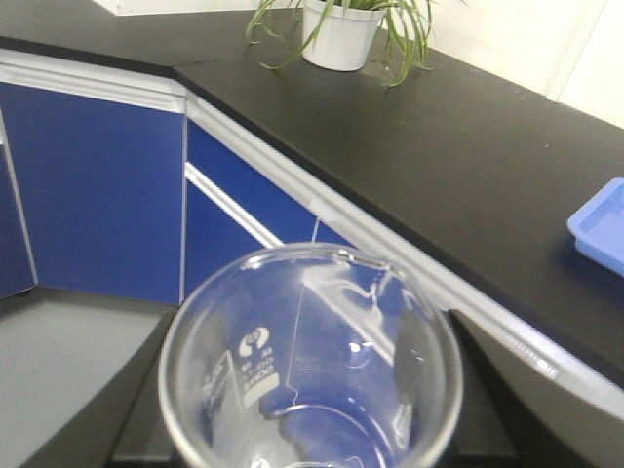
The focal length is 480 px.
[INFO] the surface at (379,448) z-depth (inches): 4.5
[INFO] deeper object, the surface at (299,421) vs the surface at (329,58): surface at (329,58)
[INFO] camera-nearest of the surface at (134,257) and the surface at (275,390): surface at (275,390)
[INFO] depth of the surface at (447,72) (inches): 47.1
